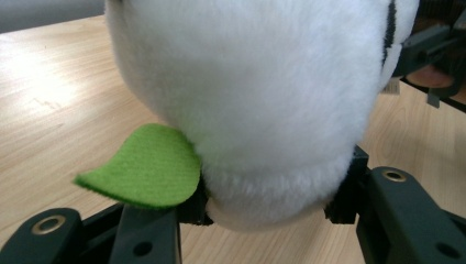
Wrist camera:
Picture-wise, does getting the plush panda to the green felt leaf require moving it down or up? down
In comparison with the plush panda, is the green felt leaf positioned left or right in the photo? left
Would the gripper, opening to 0.5 inches, be too small for the green felt leaf? Return a boolean. true
